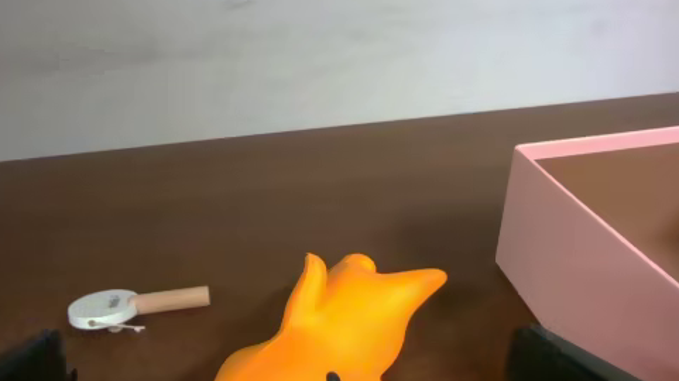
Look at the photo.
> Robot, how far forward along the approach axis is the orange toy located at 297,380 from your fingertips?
Something like 82 millimetres.
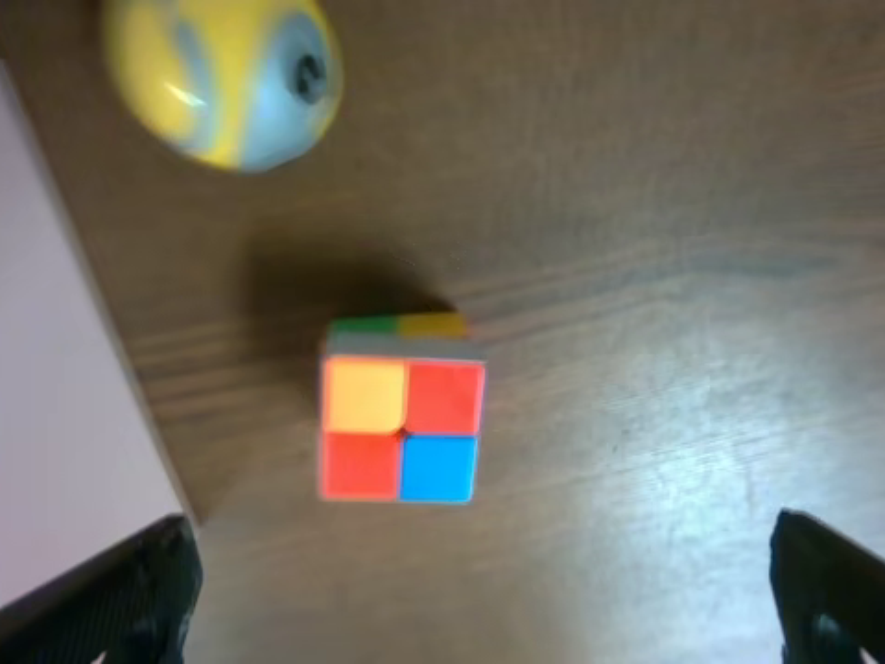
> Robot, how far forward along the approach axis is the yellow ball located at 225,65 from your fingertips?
Something like 92 millimetres.
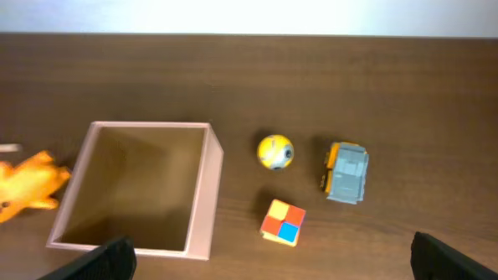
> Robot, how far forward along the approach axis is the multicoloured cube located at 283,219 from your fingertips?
Something like 242 millimetres.
